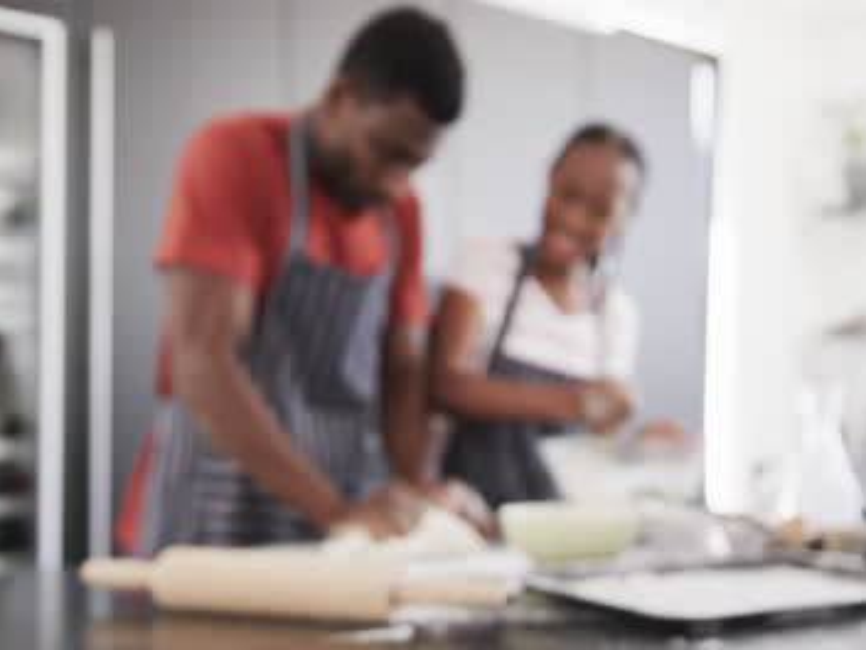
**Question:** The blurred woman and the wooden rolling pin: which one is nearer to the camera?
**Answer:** The wooden rolling pin is nearer.

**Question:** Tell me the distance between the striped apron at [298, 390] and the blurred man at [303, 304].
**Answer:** Looks like 0.4 feet.

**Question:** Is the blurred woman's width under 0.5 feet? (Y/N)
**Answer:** N

